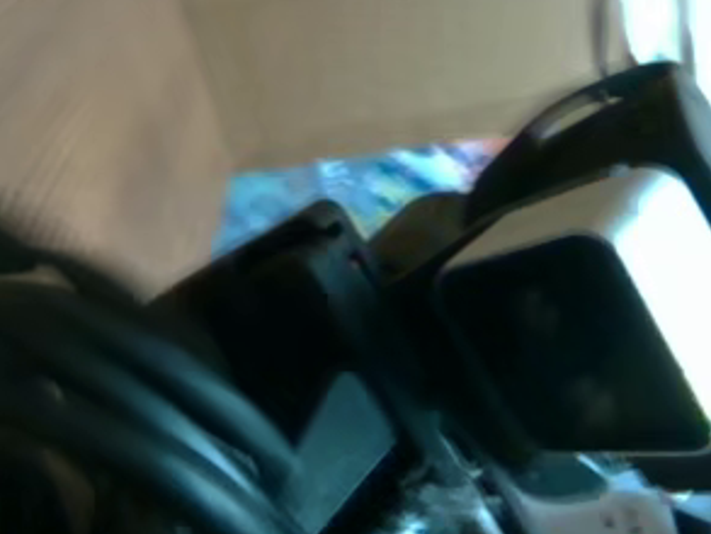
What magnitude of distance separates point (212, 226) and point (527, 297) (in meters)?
0.732

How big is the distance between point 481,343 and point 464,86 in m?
0.761

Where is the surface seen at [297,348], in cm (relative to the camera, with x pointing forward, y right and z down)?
(16.1, -1.2, 1.6)

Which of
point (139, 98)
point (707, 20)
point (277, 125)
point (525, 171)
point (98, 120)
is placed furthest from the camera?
point (277, 125)

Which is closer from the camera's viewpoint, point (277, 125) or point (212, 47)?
point (212, 47)

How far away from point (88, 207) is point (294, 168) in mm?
409

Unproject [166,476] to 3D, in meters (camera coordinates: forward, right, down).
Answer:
(0.092, -0.022, 0.025)

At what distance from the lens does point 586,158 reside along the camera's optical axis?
20.1 centimetres

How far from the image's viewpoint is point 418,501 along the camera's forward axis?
156 millimetres

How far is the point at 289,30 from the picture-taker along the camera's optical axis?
33.35 inches

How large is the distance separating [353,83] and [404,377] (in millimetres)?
756

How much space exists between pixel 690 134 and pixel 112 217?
1.639 ft

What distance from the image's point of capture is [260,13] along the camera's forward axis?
0.837 meters

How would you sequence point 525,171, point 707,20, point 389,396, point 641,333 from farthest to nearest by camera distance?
point 707,20 > point 525,171 > point 389,396 > point 641,333

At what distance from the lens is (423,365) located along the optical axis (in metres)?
0.166

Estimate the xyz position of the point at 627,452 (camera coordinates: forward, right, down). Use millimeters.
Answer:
(141, 48, 33)

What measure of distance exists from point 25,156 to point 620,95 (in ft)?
1.319

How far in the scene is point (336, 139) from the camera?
927 mm

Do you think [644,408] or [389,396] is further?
[389,396]

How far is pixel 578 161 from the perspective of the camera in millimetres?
202

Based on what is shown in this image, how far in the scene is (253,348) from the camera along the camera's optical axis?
0.167m

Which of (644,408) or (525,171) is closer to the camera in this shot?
(644,408)

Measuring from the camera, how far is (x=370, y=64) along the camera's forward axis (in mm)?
866
